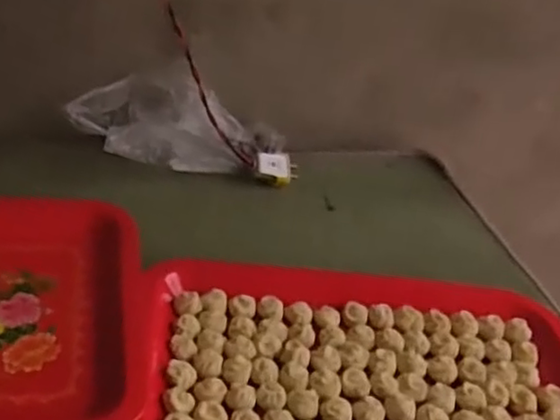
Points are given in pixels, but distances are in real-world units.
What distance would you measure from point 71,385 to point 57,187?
0.267 metres

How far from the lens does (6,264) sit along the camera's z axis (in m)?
0.550

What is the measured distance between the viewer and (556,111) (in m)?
0.904

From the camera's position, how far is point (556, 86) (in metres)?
0.885

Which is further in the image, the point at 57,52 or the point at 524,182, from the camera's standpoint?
the point at 524,182

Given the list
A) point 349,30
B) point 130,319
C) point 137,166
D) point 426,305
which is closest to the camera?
point 130,319

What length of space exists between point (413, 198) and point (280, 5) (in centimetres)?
26.7

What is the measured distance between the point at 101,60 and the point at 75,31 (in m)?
0.045

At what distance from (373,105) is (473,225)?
7.32 inches

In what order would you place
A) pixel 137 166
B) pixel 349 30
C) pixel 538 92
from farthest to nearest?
1. pixel 538 92
2. pixel 349 30
3. pixel 137 166

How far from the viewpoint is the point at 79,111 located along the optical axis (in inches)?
26.68

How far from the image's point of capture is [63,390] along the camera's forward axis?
0.461 meters

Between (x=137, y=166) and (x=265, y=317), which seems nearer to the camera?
(x=265, y=317)

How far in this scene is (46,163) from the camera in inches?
26.29

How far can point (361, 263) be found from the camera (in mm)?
694

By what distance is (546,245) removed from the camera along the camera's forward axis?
1016 millimetres

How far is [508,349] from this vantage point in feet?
1.898

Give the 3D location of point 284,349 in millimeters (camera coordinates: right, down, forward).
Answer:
(2, 111, 530)

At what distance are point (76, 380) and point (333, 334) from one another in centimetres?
21.3

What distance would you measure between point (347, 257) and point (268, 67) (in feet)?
0.798

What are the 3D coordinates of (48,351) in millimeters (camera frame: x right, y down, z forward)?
(-179, 109, 489)

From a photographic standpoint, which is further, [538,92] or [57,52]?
[538,92]

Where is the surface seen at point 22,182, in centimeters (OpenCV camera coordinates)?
(-27.2, -2.9, 65.8)
